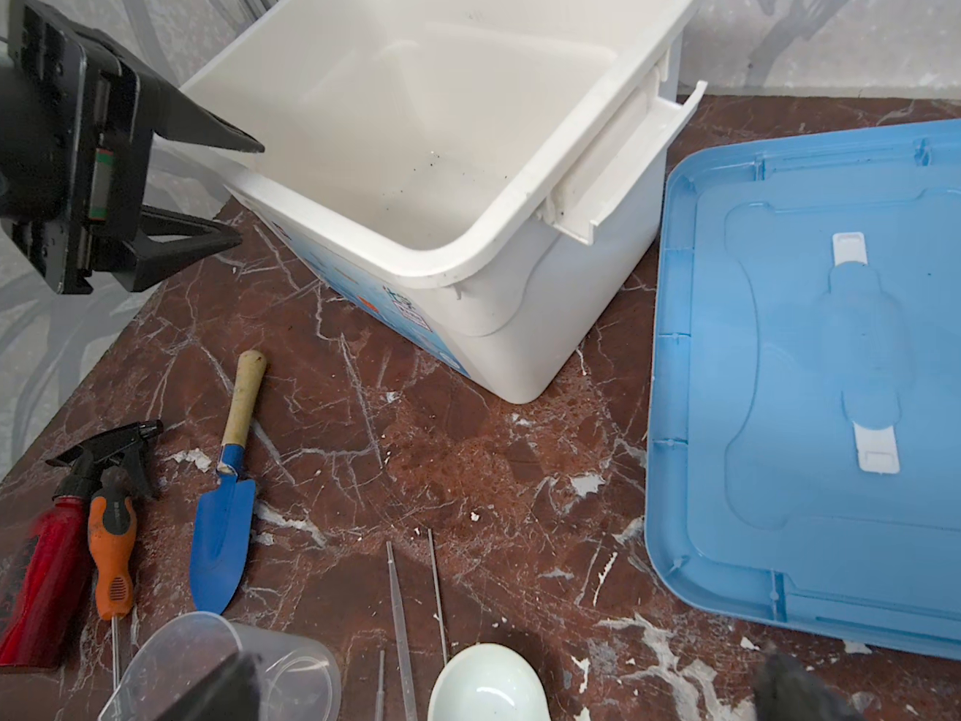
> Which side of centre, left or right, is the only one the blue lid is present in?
right
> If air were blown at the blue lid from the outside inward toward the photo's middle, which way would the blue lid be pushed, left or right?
left
